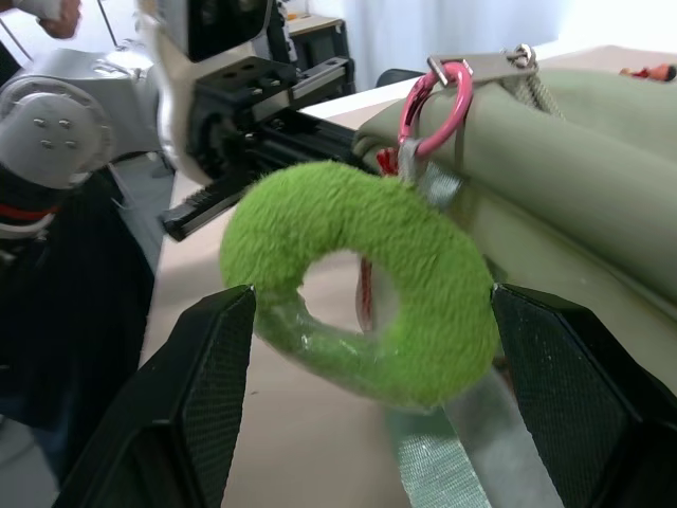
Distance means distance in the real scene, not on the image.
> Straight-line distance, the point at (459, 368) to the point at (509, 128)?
The distance is about 6.0 centimeters.
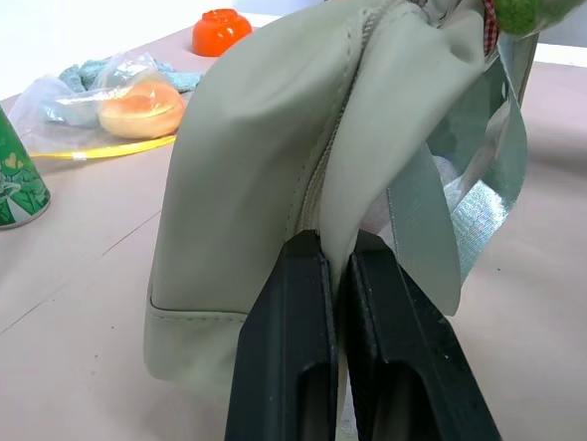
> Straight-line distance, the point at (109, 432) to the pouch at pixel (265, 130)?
The distance is about 17.8 centimeters.
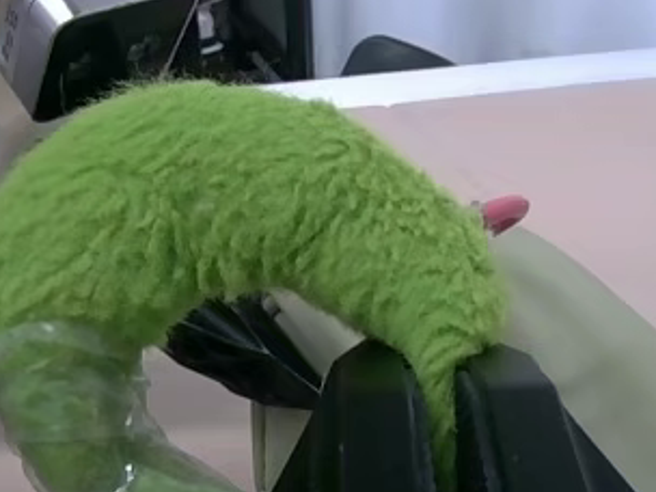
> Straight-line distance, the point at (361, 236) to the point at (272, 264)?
The distance is about 1.0 centimeters.
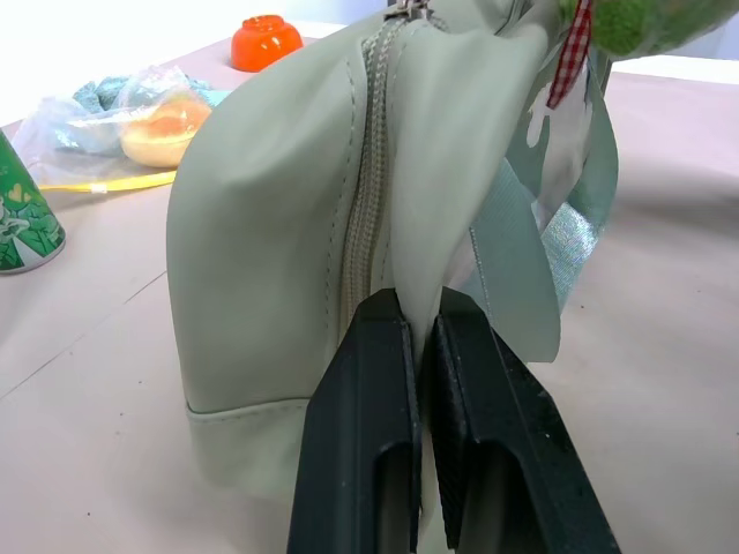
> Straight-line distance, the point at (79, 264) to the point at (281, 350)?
The distance is about 27.5 centimeters.
